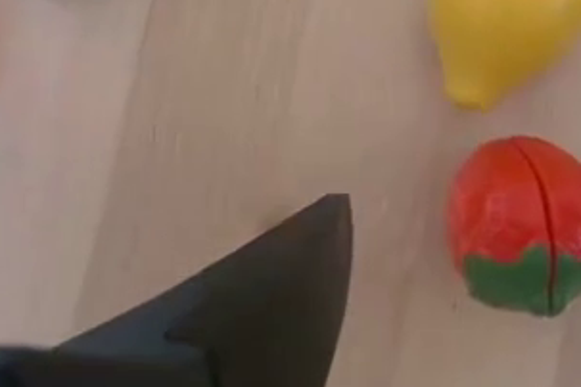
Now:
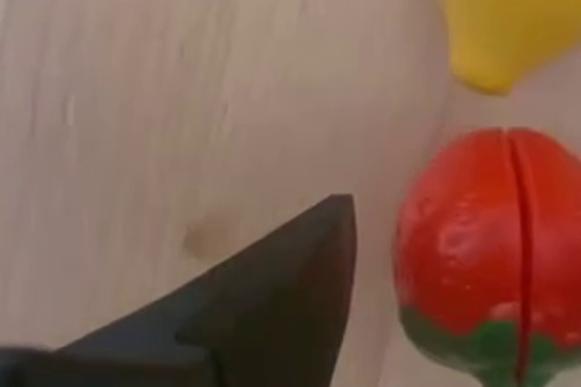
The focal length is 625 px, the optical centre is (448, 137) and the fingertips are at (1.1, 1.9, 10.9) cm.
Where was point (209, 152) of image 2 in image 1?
[278, 160]
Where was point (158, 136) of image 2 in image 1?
[241, 150]
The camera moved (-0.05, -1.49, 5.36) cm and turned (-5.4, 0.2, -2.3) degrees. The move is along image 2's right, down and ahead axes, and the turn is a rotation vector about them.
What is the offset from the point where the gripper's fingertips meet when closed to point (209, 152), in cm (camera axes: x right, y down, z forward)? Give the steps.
Match in image 1: (278, 160)
Lens distortion: small
Without the rotation = (278, 160) rotated by (5.4, -0.2, 2.3) degrees = (276, 94)
Parallax in x = 276 - 209 = 67 px
Pixels from centre = 276 - 448 = -172 px
Depth = (focal length * move right - pixels from centre * move ahead) / parallax = (625 * (-0.05) - (-172) * 5.36) / 67 = (-31.25 - (-921.92)) / 67 = 890.67 / 67 = 13.3 cm
Right of the camera = (x - centre x) * depth / focal length = (209 - 448) * 13.3 / 625 = -5.1 cm
Down from the camera = (y - centre y) * depth / focal length = (152 - 137) * 13.3 / 625 = 0.3 cm
Offset = (right, down, depth) - fingertips = (-5.1, 0.3, 13.3) - (1.1, 1.9, 10.9) = (-6.2, -1.6, 2.4) cm
Between the fingers? no
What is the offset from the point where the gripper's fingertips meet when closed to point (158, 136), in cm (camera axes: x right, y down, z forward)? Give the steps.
Match in image 1: (241, 150)
Lens distortion: small
Without the rotation = (241, 150) rotated by (5.4, -0.2, 2.3) degrees = (239, 83)
Parallax in x = 239 - 158 = 81 px
Pixels from centre = 239 - 448 = -209 px
Depth = (focal length * move right - pixels from centre * move ahead) / parallax = (625 * (-0.05) - (-209) * 5.36) / 81 = (-31.25 - (-1120.24)) / 81 = 1088.99 / 81 = 13.4 cm
Right of the camera = (x - centre x) * depth / focal length = (158 - 448) * 13.4 / 625 = -6.2 cm
Down from the camera = (y - centre y) * depth / focal length = (136 - 137) * 13.4 / 625 = 0.0 cm
Offset = (right, down, depth) - fingertips = (-6.2, 0.0, 13.4) - (1.1, 1.9, 10.9) = (-7.3, -1.9, 2.5) cm
Between the fingers? no
